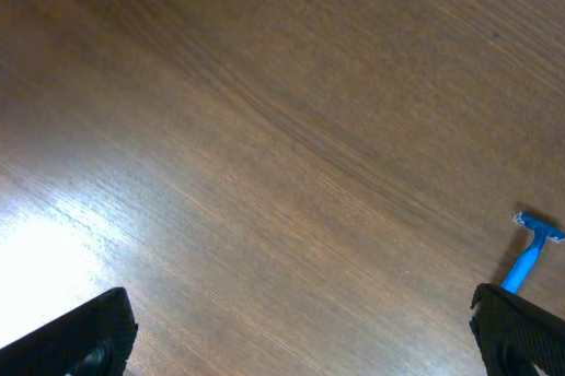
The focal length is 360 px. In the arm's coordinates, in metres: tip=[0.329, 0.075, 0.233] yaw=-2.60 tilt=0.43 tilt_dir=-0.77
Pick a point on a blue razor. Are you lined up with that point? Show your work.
Blue razor: pixel (545, 232)
Where the gripper would land: (337, 205)
Error right in the image ≈ 0.182 m
Error up in the image ≈ -0.017 m
Image right, in the arm's axes = (cos(yaw), sin(yaw)) = (cos(-2.60), sin(-2.60)) = (-0.857, -0.516)
Image up, in the arm's axes = (-sin(yaw), cos(yaw)) = (0.516, -0.857)
Move = error right × image right + error up × image up = 0.182 × (-0.857, -0.516) + (-0.017) × (0.516, -0.857) = (-0.165, -0.079) m
New position = tip + move = (0.329, 0.075) + (-0.165, -0.079) = (0.164, -0.004) m
Length of the move = √((-0.165)² + (-0.079)²) = 0.183 m
Lined up (within 0.02 m)? 0.183 ≥ 0.02, so no
